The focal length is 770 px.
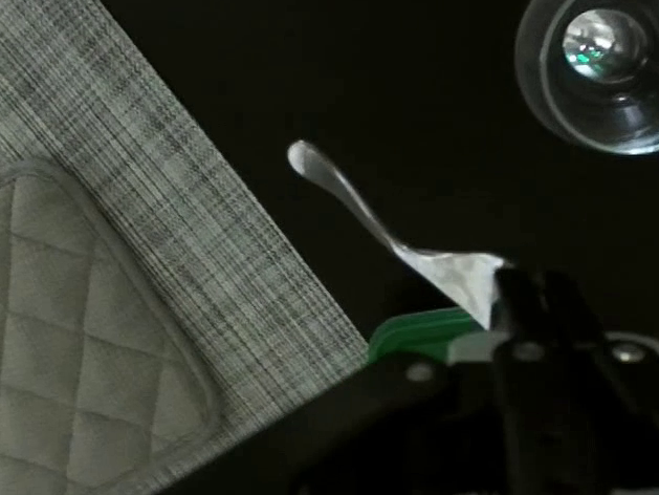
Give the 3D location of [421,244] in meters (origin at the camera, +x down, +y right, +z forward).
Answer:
(-0.002, 0.053, 0.438)

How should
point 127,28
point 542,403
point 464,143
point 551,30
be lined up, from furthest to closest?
point 127,28 > point 464,143 > point 551,30 > point 542,403

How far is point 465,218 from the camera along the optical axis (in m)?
0.427

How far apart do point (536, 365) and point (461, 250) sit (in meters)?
0.315

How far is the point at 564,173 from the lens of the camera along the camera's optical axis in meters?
0.406

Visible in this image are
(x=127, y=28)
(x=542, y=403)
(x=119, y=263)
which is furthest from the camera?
(x=119, y=263)

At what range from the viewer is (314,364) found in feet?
1.562

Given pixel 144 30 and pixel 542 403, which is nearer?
pixel 542 403

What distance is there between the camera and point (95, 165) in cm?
47.0

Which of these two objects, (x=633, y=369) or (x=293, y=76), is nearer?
(x=633, y=369)

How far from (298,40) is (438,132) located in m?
0.091

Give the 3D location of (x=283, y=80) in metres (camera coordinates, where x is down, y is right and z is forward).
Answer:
(-0.093, -0.025, 0.428)

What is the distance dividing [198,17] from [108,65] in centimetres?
6.0

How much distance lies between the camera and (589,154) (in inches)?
15.73

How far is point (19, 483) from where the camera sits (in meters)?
0.546

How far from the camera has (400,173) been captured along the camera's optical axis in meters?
0.428

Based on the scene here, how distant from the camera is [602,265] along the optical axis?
1.365 feet

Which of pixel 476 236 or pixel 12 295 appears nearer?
pixel 476 236

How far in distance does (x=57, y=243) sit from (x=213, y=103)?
0.133 metres

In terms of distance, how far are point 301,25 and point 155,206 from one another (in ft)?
0.459

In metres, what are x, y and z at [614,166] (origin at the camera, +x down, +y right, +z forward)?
(-0.043, 0.152, 0.398)

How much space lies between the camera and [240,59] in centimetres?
43.1
